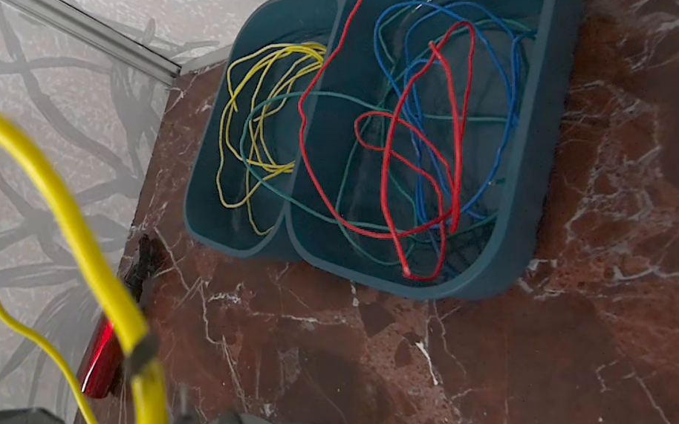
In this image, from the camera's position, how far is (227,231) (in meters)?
0.516

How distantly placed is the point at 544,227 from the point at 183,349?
0.377 metres

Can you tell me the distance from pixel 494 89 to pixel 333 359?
224 millimetres

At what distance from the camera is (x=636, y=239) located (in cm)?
32.2

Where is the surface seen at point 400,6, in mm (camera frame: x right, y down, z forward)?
(44, -150, 400)

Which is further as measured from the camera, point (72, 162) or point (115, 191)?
point (115, 191)

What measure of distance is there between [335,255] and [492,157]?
123mm

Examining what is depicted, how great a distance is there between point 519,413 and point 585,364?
0.144ft

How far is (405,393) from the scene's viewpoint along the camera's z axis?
38.0cm

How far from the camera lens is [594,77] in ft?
1.167

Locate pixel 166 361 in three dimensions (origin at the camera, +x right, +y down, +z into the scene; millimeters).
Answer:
(-198, 160, 565)

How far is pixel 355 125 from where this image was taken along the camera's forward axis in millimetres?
419

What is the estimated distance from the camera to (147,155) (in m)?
0.801

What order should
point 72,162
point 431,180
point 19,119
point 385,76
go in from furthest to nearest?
point 72,162
point 19,119
point 385,76
point 431,180

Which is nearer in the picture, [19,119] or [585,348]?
[585,348]

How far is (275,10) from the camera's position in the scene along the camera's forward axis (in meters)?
0.502

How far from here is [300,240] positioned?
381mm
